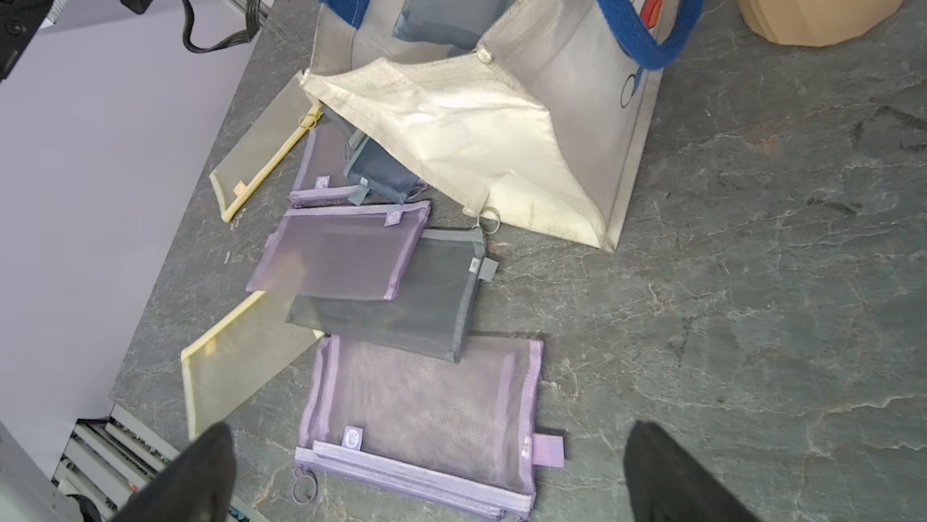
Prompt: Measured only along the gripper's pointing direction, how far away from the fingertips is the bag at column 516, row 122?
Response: roughly 19.9 cm

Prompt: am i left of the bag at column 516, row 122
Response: yes

